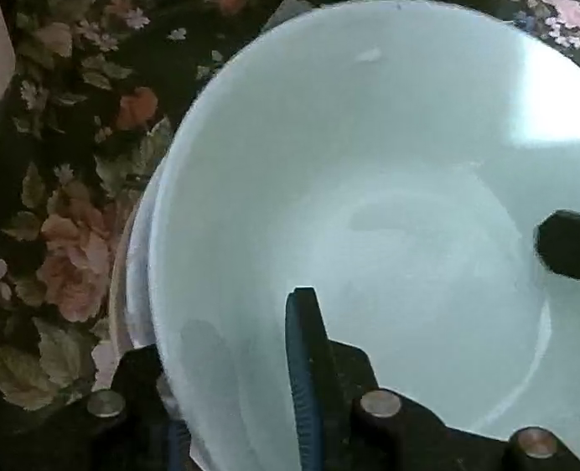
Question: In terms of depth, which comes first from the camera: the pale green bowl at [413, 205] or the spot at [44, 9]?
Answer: the pale green bowl at [413, 205]

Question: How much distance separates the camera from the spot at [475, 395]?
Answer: 14.0 centimeters

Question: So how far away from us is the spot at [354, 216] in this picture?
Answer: 14.7 centimeters

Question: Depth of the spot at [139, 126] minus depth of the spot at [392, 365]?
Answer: 8.9 centimeters

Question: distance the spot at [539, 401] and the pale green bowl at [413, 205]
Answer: 7.3 centimeters

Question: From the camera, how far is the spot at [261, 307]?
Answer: 13.4 centimeters

